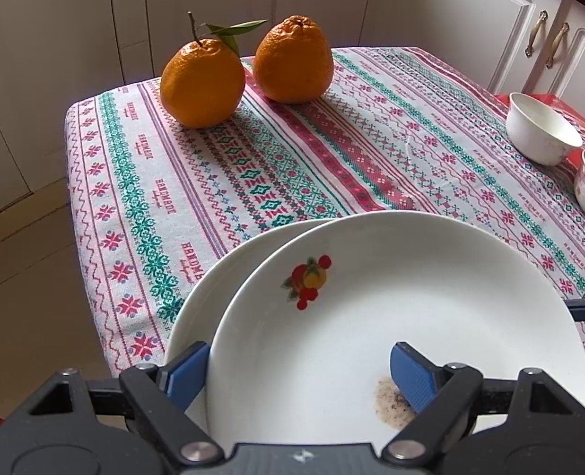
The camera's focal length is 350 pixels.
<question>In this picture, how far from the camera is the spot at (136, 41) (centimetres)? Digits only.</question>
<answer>75</answer>
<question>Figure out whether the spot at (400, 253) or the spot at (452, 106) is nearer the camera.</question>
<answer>spot at (400, 253)</answer>
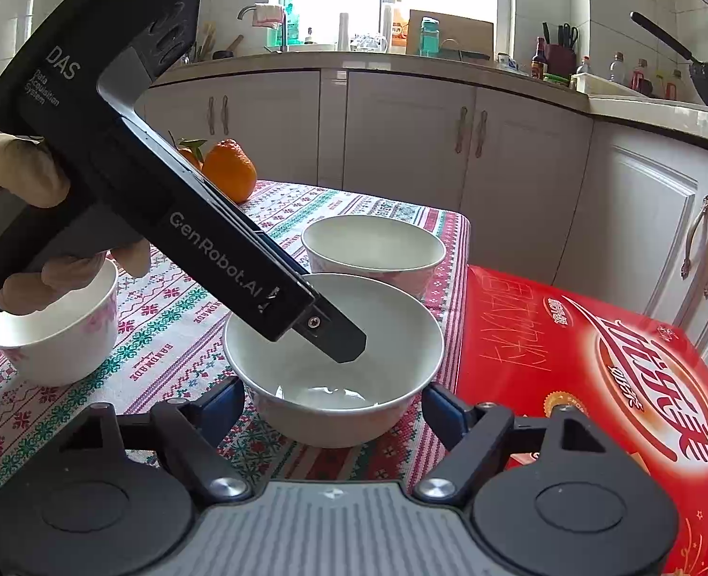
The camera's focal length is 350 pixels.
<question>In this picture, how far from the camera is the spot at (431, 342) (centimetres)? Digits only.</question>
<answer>16</answer>
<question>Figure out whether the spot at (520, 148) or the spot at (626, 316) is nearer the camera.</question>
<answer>spot at (626, 316)</answer>
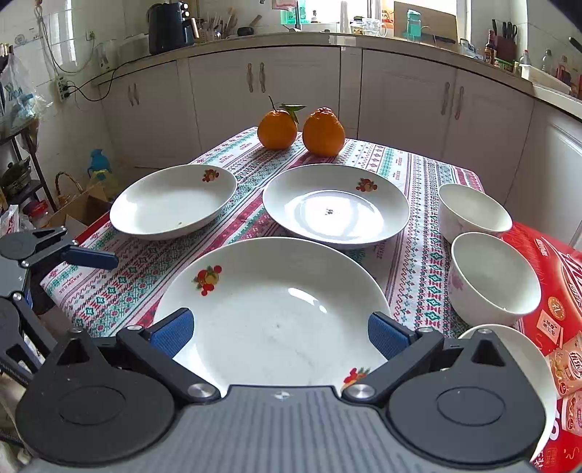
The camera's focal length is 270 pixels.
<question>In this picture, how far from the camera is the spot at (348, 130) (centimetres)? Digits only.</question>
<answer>106</answer>
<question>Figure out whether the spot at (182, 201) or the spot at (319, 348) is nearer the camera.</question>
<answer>spot at (319, 348)</answer>
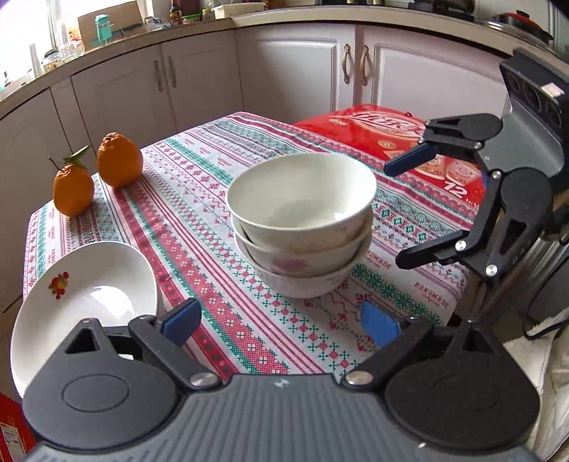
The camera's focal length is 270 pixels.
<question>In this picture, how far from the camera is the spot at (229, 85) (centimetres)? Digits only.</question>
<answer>110</answer>
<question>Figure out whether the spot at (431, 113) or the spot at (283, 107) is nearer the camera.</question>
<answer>spot at (431, 113)</answer>
